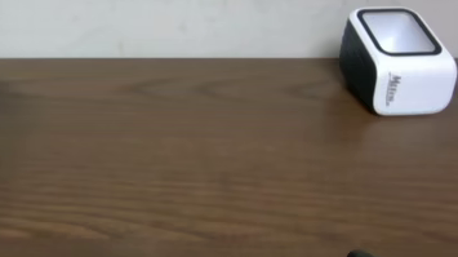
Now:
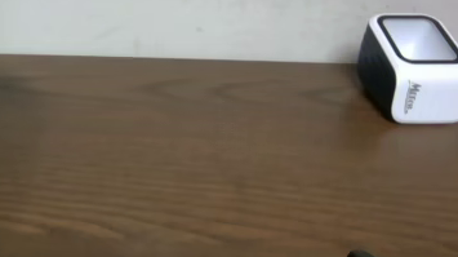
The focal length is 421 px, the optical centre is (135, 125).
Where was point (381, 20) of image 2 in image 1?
[360, 14]
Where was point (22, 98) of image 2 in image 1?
[6, 102]
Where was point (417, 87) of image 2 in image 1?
[397, 79]
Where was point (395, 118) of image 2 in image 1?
[377, 110]
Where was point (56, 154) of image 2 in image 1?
[41, 157]
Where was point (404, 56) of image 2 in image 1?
[384, 49]
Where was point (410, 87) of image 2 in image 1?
[391, 79]
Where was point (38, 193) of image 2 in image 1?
[23, 196]
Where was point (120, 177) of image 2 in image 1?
[105, 178]
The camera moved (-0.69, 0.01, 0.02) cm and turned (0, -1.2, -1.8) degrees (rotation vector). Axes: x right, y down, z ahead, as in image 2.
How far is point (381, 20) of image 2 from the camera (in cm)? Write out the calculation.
Match in image 1: (360, 14)
Lens distortion: small
Without the rotation = (360, 14) rotated by (0, 1.2, 1.8) degrees = (375, 20)
Disparity in x = 375 - 381 = -6 px, too small to triangulate
Estimated depth ≈ 47.9 cm
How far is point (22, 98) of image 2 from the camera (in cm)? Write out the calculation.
Match in image 1: (6, 102)
Lens distortion: small
Without the rotation = (6, 102) rotated by (0, 1.2, 1.8) degrees = (16, 98)
Disparity in x = 16 - 22 = -6 px, too small to triangulate
Estimated depth ≈ 51.3 cm
